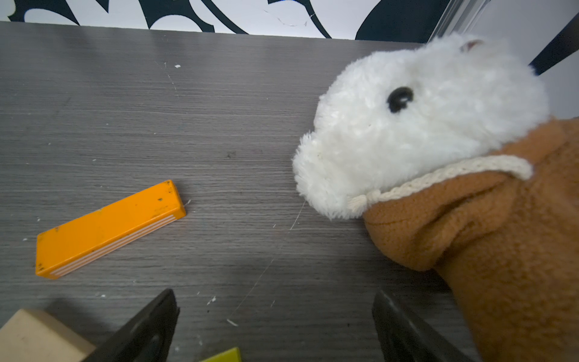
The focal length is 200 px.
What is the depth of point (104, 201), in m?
0.165
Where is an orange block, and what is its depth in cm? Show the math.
Location: (73, 244)
Endpoints: (96, 211), (115, 249)
Size in pixels = √((115 − 96)² + (249 − 211)²) = 42 px
Physical size ≈ 3.0 cm
Distance = focal length × physical size / size in pixels = 200 × 3.0 / 42 = 14.3 cm
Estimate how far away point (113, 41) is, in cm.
33.6
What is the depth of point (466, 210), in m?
0.092
